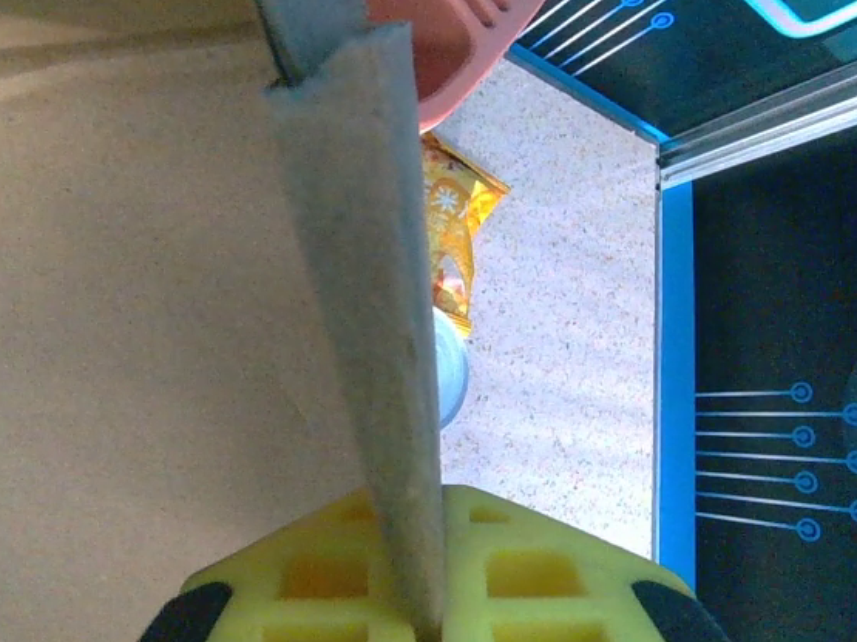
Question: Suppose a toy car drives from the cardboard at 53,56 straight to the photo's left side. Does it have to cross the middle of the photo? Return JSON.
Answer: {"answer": "no"}

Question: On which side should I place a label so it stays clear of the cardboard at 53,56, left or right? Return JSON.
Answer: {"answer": "right"}

